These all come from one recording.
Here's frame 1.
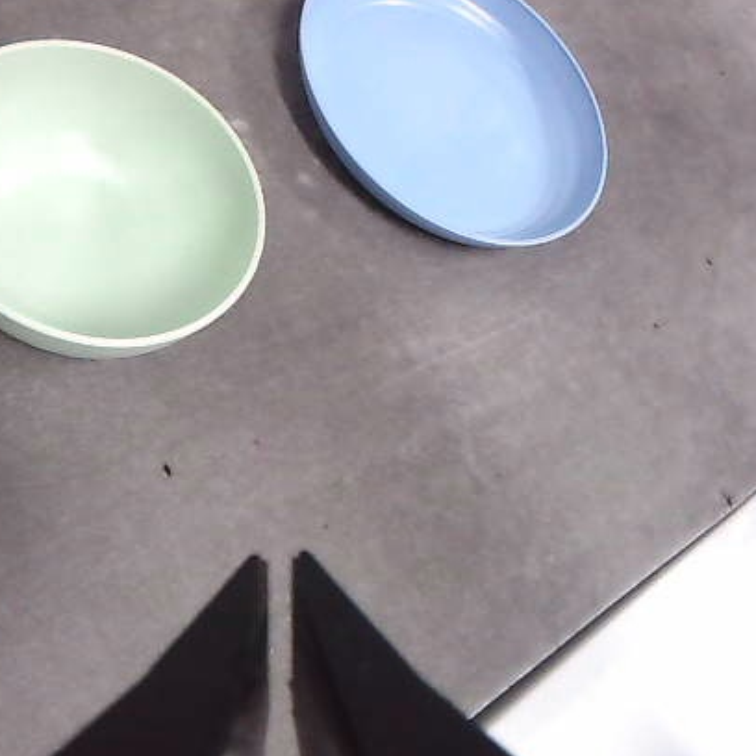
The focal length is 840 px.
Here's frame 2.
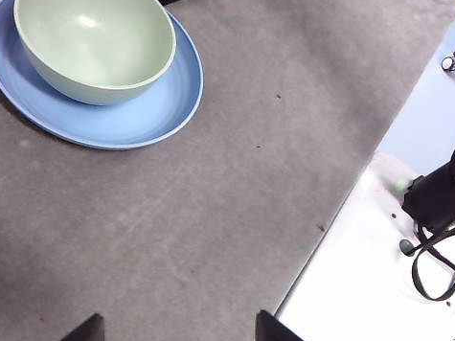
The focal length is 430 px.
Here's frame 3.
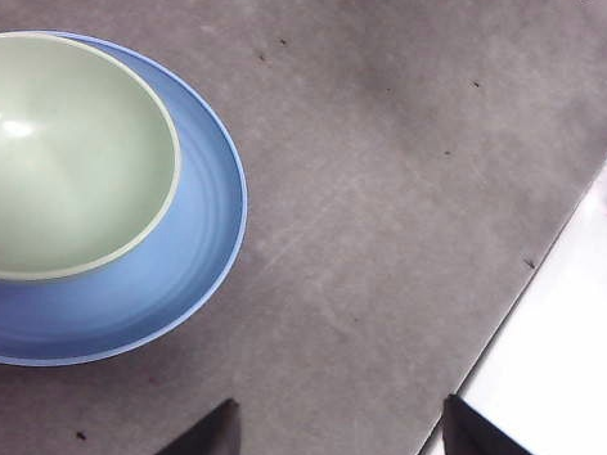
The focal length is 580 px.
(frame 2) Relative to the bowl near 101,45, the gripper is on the right.
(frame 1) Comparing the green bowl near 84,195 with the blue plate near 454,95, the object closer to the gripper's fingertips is the green bowl.
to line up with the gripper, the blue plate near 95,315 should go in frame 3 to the right.
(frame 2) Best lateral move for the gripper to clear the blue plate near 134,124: right.
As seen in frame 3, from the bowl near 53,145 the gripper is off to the right.
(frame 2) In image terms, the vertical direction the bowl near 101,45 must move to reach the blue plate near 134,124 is down.
